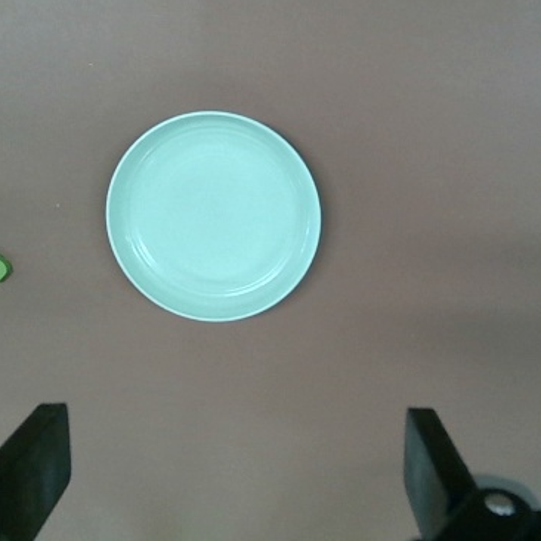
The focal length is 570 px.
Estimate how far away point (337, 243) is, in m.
0.55
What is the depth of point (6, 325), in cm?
58.6
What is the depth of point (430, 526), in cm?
12.3
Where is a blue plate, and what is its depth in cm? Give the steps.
Pixel: (212, 201)
Edges: (107, 216), (320, 216)
Apparent span = 320 - 107 = 213 px
Physical span ≈ 19.7 cm
Distance from the camera = focal length × physical span / apparent span = 570 × 19.7 / 213 = 52.7 cm
